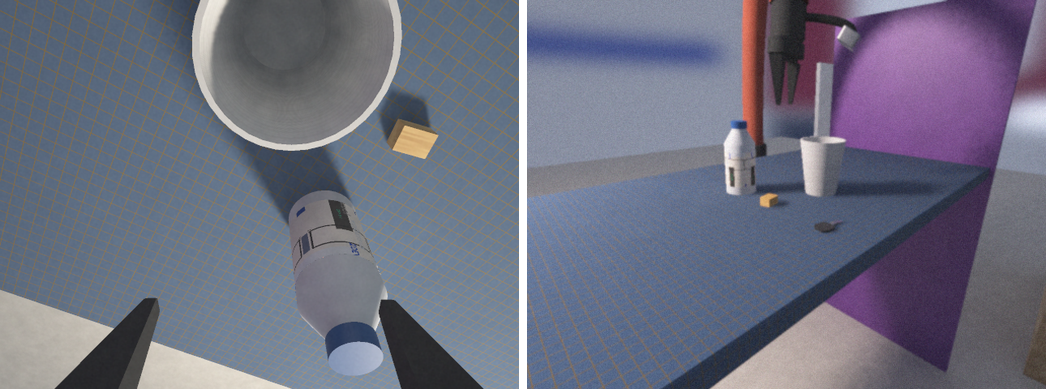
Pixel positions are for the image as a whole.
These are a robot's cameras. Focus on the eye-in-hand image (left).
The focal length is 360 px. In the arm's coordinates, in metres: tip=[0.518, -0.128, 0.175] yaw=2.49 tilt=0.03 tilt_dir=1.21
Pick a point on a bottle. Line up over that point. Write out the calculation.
Bottle: at (336, 281)
Going straight down, the gripper lands at: (265, 139)
Offset right in the picture ≈ 0.042 m
Offset up in the picture ≈ -0.051 m
Picture right, in the arm's axes = (cos(yaw), sin(yaw)) = (cos(2.49), sin(2.49)) = (-0.795, 0.606)
Picture up, in the arm's axes = (-sin(yaw), cos(yaw)) = (-0.606, -0.795)
Move = offset right × picture right + offset up × picture up = 0.042 × (-0.795, 0.606) + (-0.051) × (-0.606, -0.795) = (-0.002, 0.066) m
Target = tip + move = (0.518, -0.128) + (-0.002, 0.066) = (0.516, -0.062) m
Distance to move = √((-0.002)² + 0.066²) = 0.066 m
Lined up before moving (within 0.02 m)? 0.066 ≥ 0.02, so no
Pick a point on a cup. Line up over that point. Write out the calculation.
Cup: at (295, 65)
Going straight down, the gripper lands at: (265, 139)
Offset right in the picture ≈ 0.020 m
Offset up in the picture ≈ 0.054 m
Picture right, in the arm's axes = (cos(yaw), sin(yaw)) = (cos(2.49), sin(2.49)) = (-0.795, 0.606)
Picture up, in the arm's axes = (-sin(yaw), cos(yaw)) = (-0.606, -0.795)
Move = offset right × picture right + offset up × picture up = 0.020 × (-0.795, 0.606) + 0.054 × (-0.606, -0.795) = (-0.049, -0.031) m
Target = tip + move = (0.518, -0.128) + (-0.049, -0.031) = (0.469, -0.159) m
Distance to move = √((-0.049)² + (-0.031)²) = 0.058 m
Lined up before moving (within 0.02 m)? 0.058 ≥ 0.02, so no
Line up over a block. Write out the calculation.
Block: at (412, 139)
Going straight down, the gripper lands at: (265, 139)
Offset right in the picture ≈ 0.106 m
Offset up in the picture ≈ 0.005 m
Picture right, in the arm's axes = (cos(yaw), sin(yaw)) = (cos(2.49), sin(2.49)) = (-0.795, 0.606)
Picture up, in the arm's axes = (-sin(yaw), cos(yaw)) = (-0.606, -0.795)
Move = offset right × picture right + offset up × picture up = 0.106 × (-0.795, 0.606) + 0.005 × (-0.606, -0.795) = (-0.087, 0.060) m
Target = tip + move = (0.518, -0.128) + (-0.087, 0.060) = (0.431, -0.068) m
Distance to move = √((-0.087)² + 0.060²) = 0.106 m
Lined up before moving (within 0.02 m)? 0.106 ≥ 0.02, so no
